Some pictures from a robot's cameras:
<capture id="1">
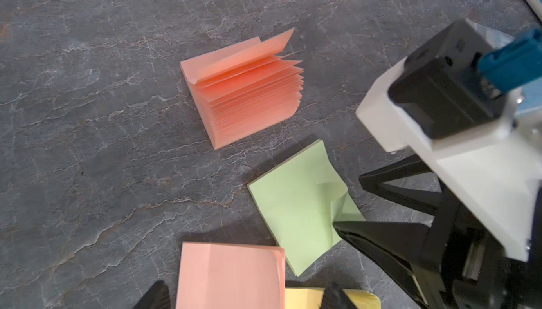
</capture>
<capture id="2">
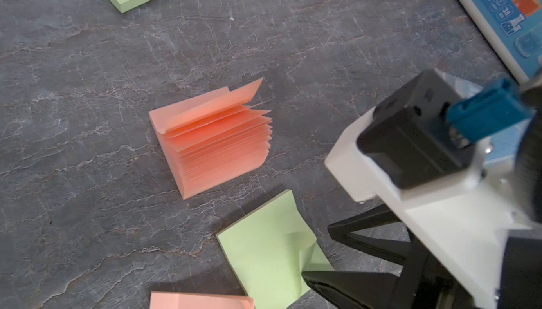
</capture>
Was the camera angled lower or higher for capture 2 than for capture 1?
Higher.
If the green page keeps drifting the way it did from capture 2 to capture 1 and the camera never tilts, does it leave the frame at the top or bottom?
Top.
